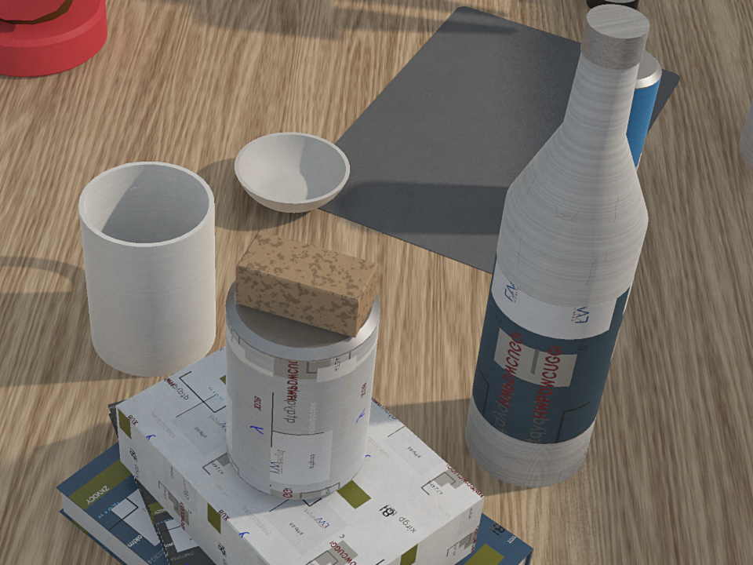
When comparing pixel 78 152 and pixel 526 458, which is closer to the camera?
pixel 526 458

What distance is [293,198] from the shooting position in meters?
0.998

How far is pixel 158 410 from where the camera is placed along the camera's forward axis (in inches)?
29.10

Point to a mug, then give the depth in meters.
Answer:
[150, 282], 0.810 meters

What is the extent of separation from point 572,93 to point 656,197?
0.384 m

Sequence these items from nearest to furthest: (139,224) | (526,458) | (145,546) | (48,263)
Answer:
1. (145,546)
2. (526,458)
3. (139,224)
4. (48,263)

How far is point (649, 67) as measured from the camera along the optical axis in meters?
0.922

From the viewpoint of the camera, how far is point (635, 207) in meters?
0.701

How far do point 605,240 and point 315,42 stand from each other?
1.731ft

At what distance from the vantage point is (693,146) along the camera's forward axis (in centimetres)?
108.9

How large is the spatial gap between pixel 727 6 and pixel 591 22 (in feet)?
2.170

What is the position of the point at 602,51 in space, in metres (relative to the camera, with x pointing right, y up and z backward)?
(0.106, 0.108, -0.641)

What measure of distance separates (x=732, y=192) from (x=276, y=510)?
20.23 inches

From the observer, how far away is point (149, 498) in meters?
0.755

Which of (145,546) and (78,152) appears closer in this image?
(145,546)

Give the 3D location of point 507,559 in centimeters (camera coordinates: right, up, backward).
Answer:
(7.2, -15.2, -75.3)

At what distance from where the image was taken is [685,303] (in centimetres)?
95.2

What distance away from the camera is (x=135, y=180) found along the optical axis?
853 millimetres

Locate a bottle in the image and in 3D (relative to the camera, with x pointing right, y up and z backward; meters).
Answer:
(563, 271), at (0.096, 0.005, -0.704)
